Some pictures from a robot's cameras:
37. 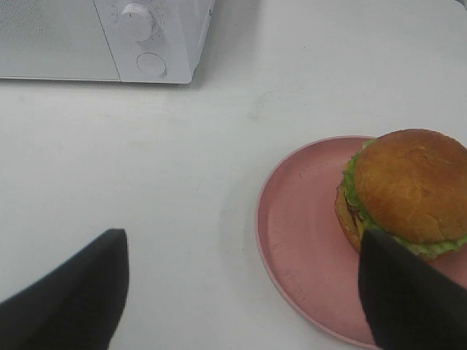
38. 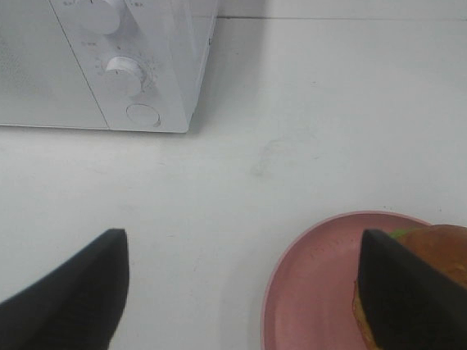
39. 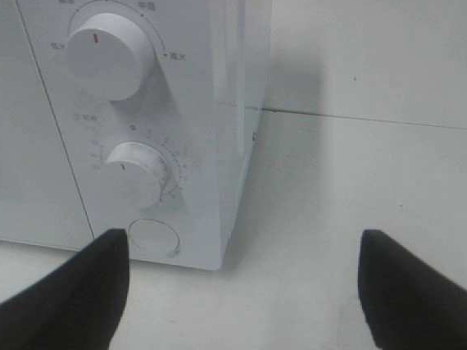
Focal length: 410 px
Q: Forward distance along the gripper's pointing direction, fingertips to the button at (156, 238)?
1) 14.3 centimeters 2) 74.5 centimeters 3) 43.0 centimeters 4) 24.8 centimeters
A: 1
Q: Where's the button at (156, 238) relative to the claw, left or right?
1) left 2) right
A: 1
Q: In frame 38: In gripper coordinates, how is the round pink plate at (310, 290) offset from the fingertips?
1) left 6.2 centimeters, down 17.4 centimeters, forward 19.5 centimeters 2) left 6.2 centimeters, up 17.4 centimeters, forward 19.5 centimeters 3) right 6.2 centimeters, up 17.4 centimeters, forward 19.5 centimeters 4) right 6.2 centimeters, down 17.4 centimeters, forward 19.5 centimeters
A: 4
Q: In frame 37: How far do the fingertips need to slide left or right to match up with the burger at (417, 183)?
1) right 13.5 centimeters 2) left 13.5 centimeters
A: 1
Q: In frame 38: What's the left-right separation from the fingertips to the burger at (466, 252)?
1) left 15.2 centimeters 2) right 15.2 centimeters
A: 2
